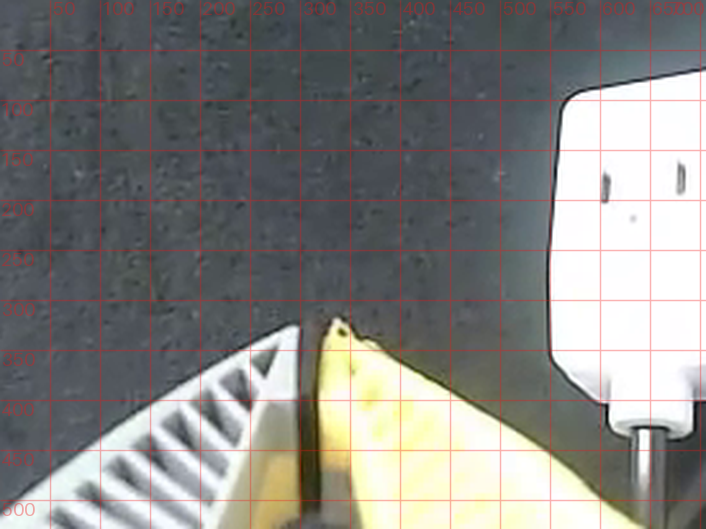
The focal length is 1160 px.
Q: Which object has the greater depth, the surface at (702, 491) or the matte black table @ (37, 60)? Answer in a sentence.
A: As for the surface at (702, 491) and the matte black table @ (37, 60), the farther away is the matte black table @ (37, 60).
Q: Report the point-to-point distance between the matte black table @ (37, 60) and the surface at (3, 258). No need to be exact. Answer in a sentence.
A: Between the matte black table @ (37, 60) and the surface at (3, 258), the distance is 5cm.
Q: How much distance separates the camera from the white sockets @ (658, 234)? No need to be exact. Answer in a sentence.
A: The distance between the camera and the white sockets @ (658, 234) comes out to 18cm.
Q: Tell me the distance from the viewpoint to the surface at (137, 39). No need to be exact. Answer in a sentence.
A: Looking through the camera, the surface at (137, 39) is about 26cm away.
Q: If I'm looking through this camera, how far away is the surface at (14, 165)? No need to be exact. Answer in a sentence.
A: Looking through the camera, the surface at (14, 165) is about 25cm away.
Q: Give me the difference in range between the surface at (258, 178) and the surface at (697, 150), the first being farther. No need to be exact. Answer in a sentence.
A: The depth of the surface at (258, 178) exceeds that of the surface at (697, 150) by 5cm.
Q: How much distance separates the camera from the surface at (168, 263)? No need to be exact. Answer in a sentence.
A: From where the picture was taken, the surface at (168, 263) is about 23cm away.
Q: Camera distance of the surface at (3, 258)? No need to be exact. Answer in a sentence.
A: The range from the camera to the surface at (3, 258) is 24cm.
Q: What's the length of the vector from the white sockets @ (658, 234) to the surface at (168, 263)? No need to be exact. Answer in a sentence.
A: The segment joining the white sockets @ (658, 234) and the surface at (168, 263) has a length of 10cm.
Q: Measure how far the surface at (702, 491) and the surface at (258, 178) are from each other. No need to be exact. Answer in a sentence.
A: In the real scene, the surface at (702, 491) and the surface at (258, 178) are separated by 10cm, point to point.
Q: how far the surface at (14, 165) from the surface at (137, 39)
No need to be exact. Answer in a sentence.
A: The actual distance between the surface at (14, 165) and the surface at (137, 39) is close to 4cm.
